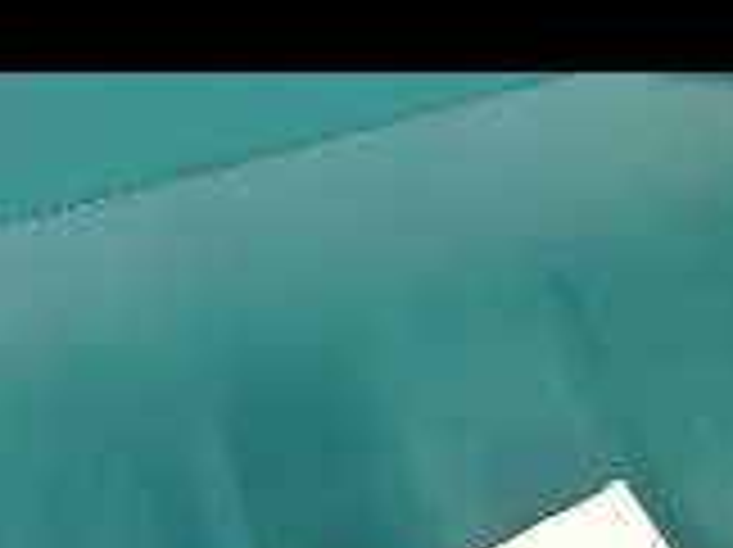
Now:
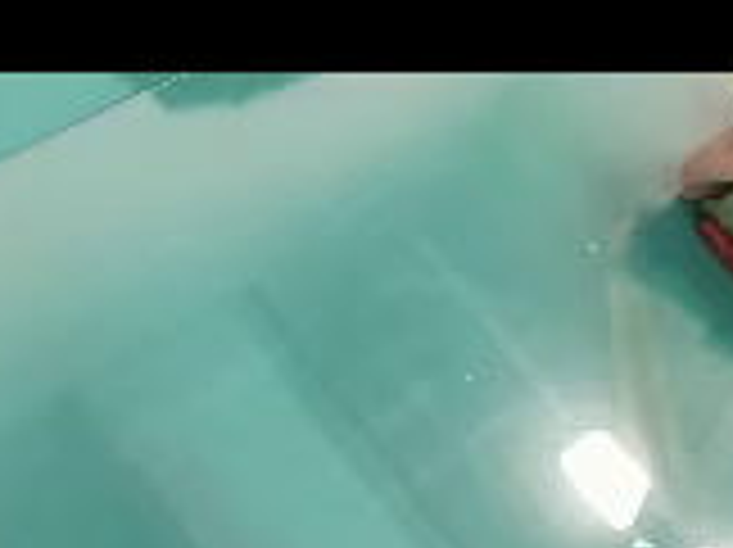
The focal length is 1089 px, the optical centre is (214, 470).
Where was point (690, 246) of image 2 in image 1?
out of view
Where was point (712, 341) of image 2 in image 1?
out of view
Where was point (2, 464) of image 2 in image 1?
[466, 405]
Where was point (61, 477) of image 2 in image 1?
[524, 432]
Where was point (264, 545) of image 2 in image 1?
out of view
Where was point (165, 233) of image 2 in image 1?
[668, 207]
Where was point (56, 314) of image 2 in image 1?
[541, 268]
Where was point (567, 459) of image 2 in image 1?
out of view
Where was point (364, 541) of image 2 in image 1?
out of view
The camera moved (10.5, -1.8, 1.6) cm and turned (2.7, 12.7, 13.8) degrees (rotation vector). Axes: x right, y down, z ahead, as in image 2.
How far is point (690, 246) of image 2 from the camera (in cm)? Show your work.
Same point in image 1: out of view, so can't triangulate
Depth ≈ 63.4 cm
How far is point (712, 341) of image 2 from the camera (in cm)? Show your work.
Same point in image 1: out of view, so can't triangulate
Depth ≈ 59.8 cm
